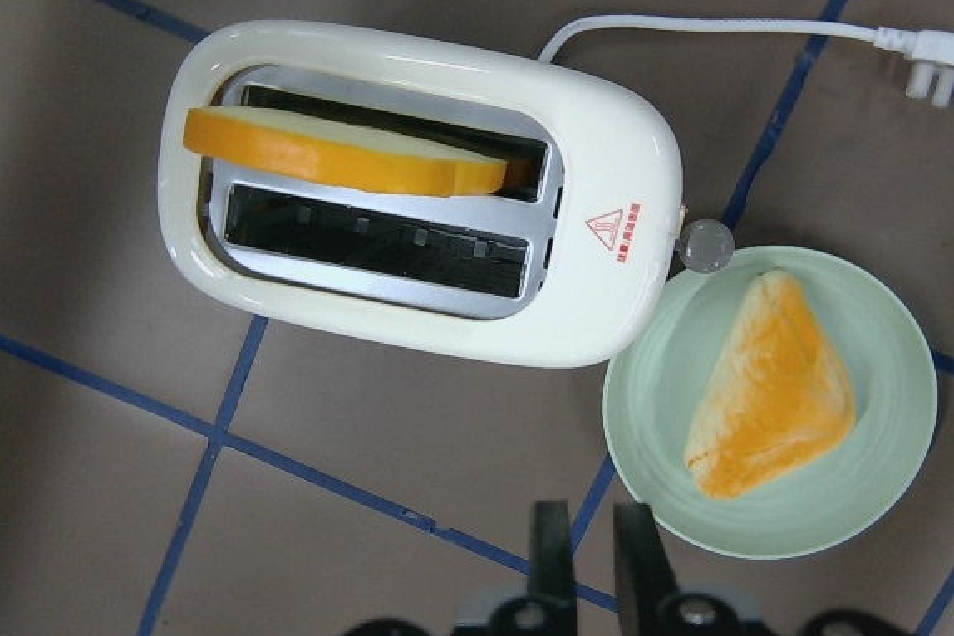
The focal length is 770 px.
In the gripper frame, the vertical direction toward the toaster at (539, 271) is up.
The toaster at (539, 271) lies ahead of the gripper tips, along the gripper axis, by 16.8 centimeters.
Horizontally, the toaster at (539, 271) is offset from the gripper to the left.
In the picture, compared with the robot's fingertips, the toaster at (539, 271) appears higher.
